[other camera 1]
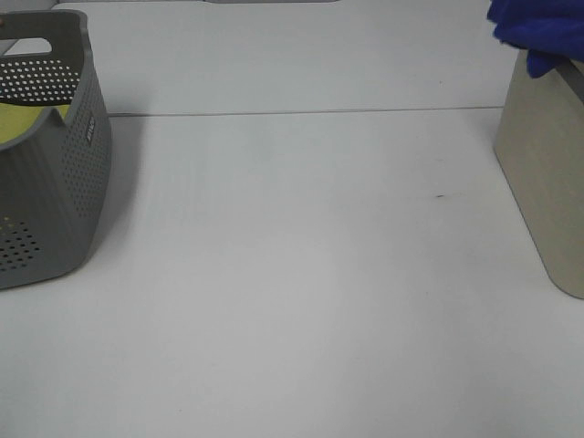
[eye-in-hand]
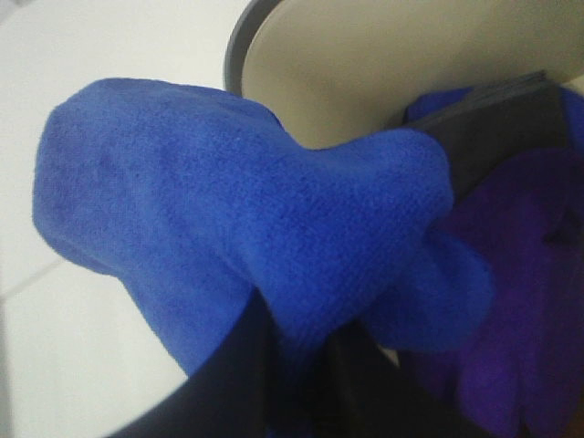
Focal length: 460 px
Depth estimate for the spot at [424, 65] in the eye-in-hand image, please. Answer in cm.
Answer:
33.0 cm
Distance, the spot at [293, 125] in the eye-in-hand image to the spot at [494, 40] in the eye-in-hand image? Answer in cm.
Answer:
16.1 cm
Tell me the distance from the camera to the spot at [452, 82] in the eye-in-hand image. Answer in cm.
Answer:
34.7 cm
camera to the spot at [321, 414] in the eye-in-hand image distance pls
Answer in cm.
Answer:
9.5 cm
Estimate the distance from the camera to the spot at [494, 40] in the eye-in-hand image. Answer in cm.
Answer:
32.7 cm
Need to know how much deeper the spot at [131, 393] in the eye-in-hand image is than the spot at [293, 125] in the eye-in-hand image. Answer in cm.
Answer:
18.3 cm
